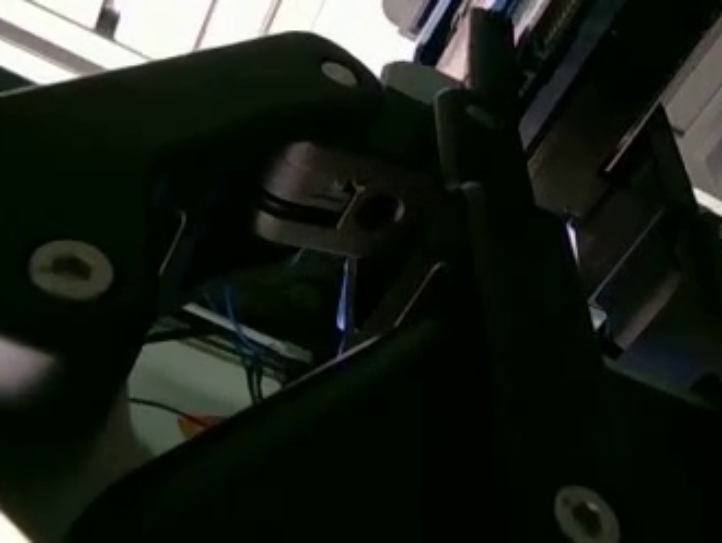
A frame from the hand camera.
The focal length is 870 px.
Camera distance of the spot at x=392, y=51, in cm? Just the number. 35.1
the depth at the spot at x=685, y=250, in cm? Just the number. 11.4
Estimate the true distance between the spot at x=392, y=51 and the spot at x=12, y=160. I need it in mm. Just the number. 285
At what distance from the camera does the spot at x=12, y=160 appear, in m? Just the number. 0.082
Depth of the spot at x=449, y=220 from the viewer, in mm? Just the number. 97
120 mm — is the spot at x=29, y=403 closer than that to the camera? Yes
